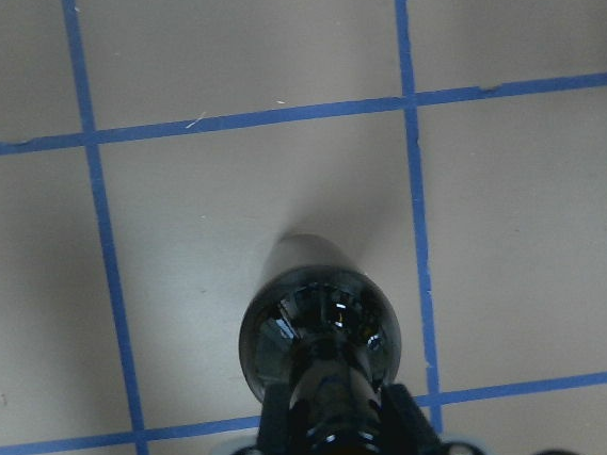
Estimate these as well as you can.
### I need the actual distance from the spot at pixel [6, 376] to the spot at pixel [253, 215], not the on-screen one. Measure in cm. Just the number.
23.5

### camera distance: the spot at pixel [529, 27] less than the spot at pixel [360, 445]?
nope

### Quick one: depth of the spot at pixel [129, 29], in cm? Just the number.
36.1

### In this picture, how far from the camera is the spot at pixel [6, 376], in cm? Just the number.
39.0

